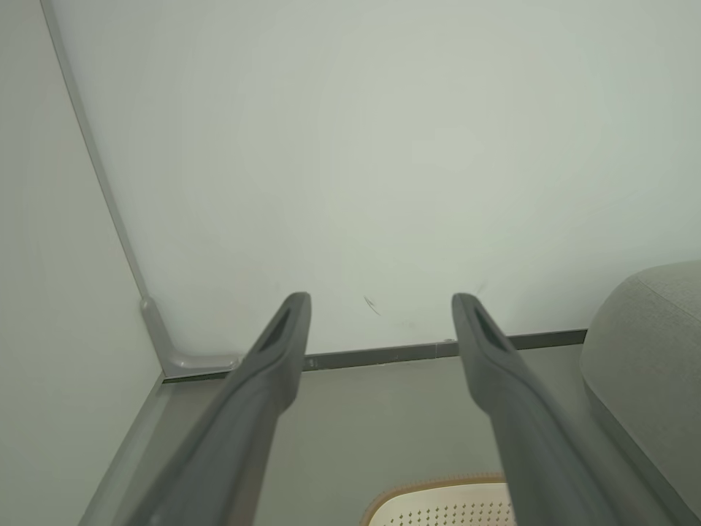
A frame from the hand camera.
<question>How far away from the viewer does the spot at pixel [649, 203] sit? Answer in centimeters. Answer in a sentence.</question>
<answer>Looking through the camera, the spot at pixel [649, 203] is about 75.9 centimeters away.</answer>
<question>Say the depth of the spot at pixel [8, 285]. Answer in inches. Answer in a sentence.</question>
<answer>The spot at pixel [8, 285] appears at a camera distance of 20.1 inches.</answer>
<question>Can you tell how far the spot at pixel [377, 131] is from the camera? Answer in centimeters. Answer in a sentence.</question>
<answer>The spot at pixel [377, 131] appears at a camera distance of 70.0 centimeters.</answer>
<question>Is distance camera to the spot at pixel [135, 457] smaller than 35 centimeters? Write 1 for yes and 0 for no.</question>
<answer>0</answer>
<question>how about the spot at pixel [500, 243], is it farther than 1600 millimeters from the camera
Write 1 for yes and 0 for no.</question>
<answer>0</answer>
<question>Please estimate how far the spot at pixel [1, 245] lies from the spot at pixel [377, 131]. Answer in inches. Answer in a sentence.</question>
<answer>The direct distance between the spot at pixel [1, 245] and the spot at pixel [377, 131] works out to 23.5 inches.</answer>
